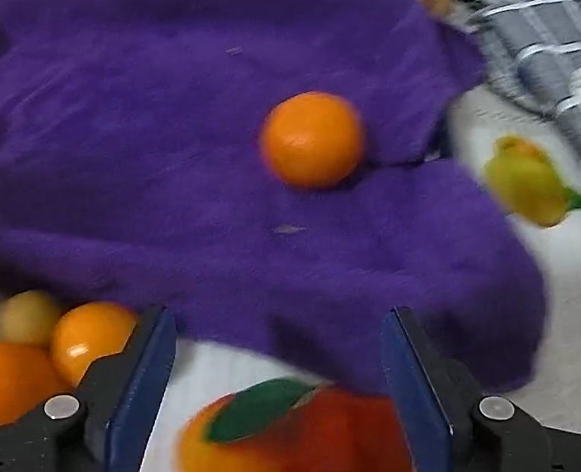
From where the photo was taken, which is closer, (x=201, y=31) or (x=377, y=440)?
(x=377, y=440)

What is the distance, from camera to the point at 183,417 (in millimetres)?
156

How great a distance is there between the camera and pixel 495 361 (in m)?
0.16

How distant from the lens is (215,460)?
148 mm

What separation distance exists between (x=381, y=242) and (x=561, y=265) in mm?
90

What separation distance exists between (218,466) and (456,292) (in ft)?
0.32

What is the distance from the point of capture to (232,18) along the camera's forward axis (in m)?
0.28

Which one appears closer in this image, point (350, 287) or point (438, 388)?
point (438, 388)

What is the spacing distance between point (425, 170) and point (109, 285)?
136 millimetres

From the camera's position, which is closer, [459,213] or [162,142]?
[459,213]

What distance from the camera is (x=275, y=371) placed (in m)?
0.17

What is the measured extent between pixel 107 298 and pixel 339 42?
0.20 meters

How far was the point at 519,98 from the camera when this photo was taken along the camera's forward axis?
26.3 cm

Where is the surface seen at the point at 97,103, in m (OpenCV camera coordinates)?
(-0.108, -0.072, 0.241)

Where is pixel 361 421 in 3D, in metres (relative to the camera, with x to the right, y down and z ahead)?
(0.025, 0.066, 0.157)

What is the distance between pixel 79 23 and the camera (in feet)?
0.92

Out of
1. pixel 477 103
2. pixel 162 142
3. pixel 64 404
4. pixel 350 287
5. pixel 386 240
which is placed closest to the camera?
pixel 64 404

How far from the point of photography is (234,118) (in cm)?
23.5

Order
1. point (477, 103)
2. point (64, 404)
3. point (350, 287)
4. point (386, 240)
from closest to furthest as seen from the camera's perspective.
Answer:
1. point (64, 404)
2. point (350, 287)
3. point (386, 240)
4. point (477, 103)

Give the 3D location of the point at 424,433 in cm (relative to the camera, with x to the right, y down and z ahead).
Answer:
(2.5, 3.8, 8.3)

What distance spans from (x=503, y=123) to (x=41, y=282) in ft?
0.82

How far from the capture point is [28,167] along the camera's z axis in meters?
0.21

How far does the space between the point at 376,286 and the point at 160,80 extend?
0.18 meters
